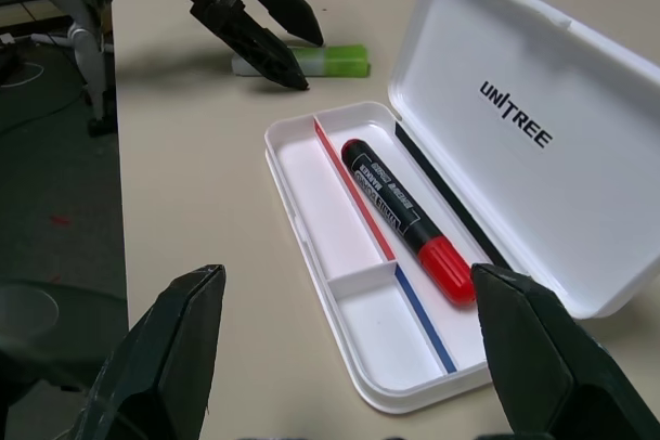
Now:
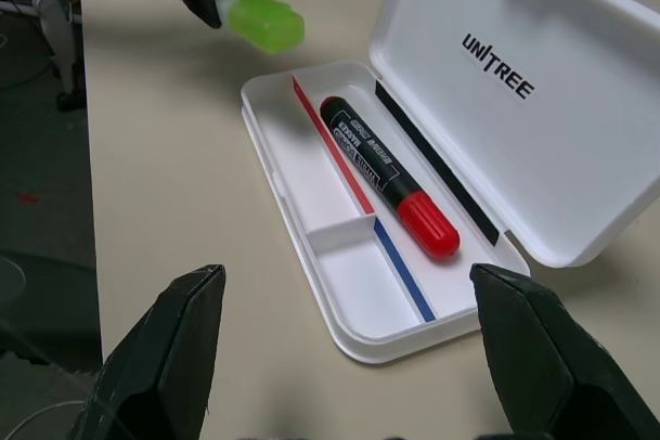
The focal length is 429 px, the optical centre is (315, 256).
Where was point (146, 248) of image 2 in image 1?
hidden
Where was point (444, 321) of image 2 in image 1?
[466, 373]
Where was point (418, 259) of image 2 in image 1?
[439, 306]
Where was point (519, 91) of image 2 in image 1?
[538, 140]
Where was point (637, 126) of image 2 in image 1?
[658, 183]
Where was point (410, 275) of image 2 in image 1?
[431, 324]
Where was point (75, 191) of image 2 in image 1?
[104, 213]
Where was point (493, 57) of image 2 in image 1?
[511, 105]
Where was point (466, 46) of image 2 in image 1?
[484, 92]
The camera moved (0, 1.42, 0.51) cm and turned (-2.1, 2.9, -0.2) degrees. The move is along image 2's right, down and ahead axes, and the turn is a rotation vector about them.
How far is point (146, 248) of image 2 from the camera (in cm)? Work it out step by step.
Match in image 1: hidden, so can't triangulate
Depth ≈ 20.3 cm
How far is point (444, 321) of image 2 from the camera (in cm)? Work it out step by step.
Match in image 1: (466, 373)
Lens distortion: small
Corrected for the turn = (466, 373) rotated by (2.1, -2.9, 0.2) degrees = (440, 355)
Shift in y = 355 - 321 = 34 px
Pixels from centre = 355 - 256 = 99 px
Depth = (focal length * move down - pixels from centre * move ahead) / shift = (429 * 1.42 - 99 * 0.51) / 34 = (609.18 - 50.49) / 34 = 558.69 / 34 = 16.4 cm
